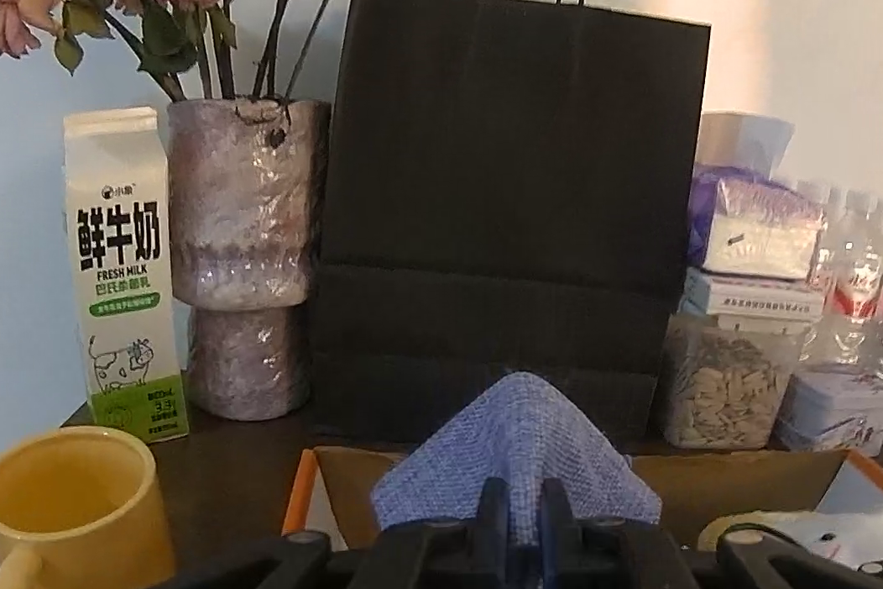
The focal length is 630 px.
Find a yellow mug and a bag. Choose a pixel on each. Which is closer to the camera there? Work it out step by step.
Yellow mug: pixel (70, 504), depth: about 25.8 cm
Bag: pixel (513, 148), depth: about 41.4 cm
Depths: 25.8 < 41.4
Closer: yellow mug
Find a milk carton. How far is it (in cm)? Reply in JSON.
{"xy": [117, 216], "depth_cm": 33.7}
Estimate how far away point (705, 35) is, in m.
0.39
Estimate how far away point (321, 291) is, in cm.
43.1
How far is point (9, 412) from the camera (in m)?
0.53
